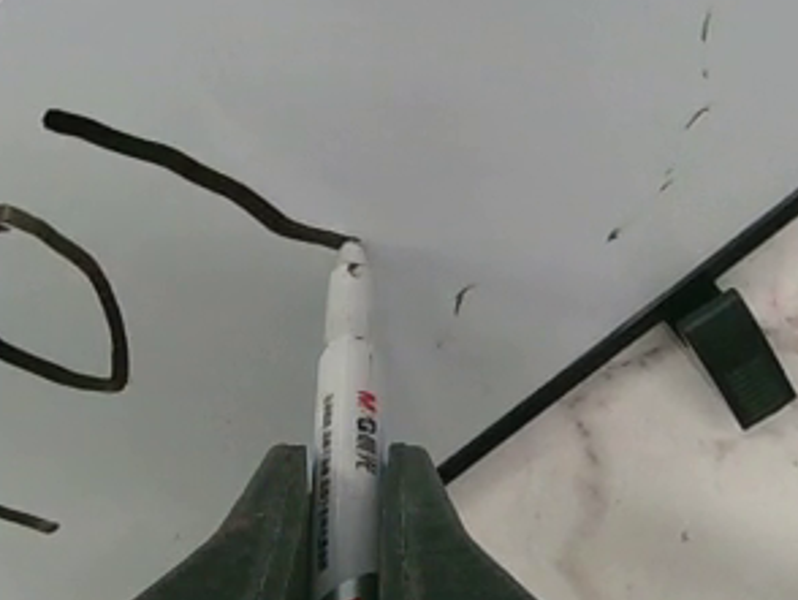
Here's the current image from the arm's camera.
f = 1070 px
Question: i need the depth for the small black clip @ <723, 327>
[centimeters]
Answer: I'd say 20.3 cm.

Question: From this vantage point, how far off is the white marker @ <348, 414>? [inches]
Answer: 5.9 in.

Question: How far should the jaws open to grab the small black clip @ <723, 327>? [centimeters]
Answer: Roughly 1.3 cm.

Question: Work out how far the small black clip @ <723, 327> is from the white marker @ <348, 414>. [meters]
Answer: Roughly 0.088 m in a straight line.

